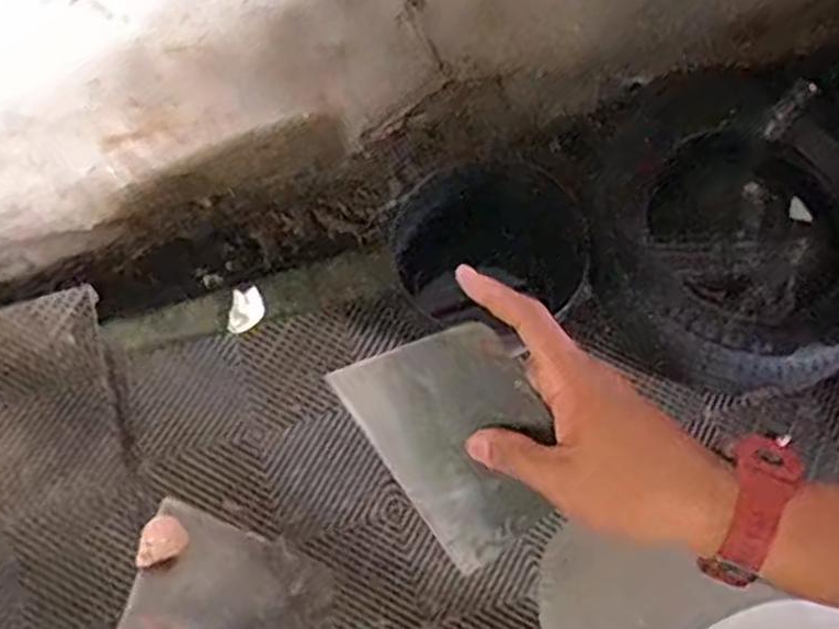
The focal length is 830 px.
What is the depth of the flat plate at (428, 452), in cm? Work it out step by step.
Edges: (361, 360), (498, 556)
True size ~ 13.8 cm
Size in pixels = sqrt((498 - 361)**2 + (556 - 360)**2) = 239 px
Depth = focal length * true size / size in pixels = 830 * 13.8 / 239 = 47.9 cm
